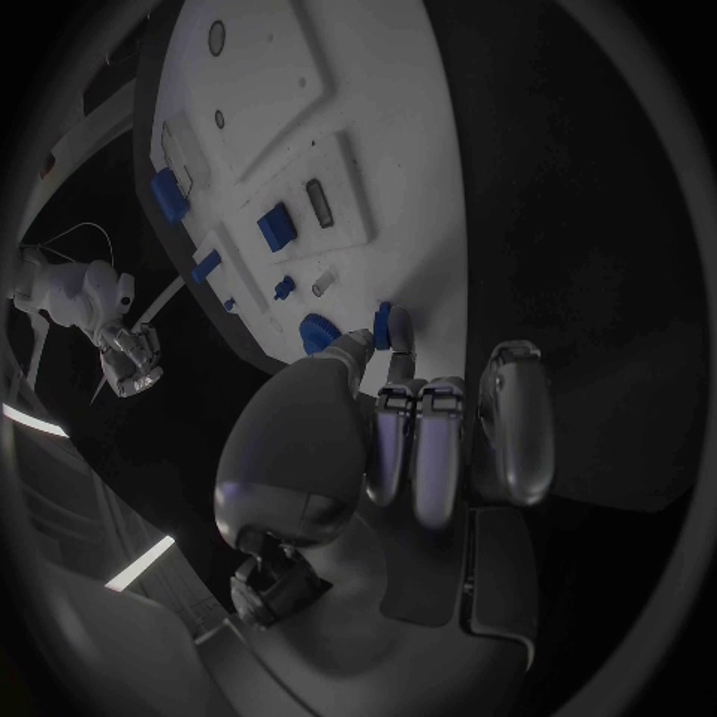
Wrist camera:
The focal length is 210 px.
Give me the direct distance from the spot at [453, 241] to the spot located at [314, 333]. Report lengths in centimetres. 15.3cm
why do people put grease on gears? Grease cuts friction and wear between the teeth as they mesh.
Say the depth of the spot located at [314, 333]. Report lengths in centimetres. 20.7cm
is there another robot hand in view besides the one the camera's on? Yes, there's another robot arm and hand over on the left.
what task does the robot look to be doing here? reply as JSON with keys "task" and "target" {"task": "picking up or handling a part at the table", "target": "small blue part at the fingertips"}
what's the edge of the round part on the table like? ridged, like gear teeth
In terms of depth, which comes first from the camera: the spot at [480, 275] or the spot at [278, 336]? the spot at [480, 275]
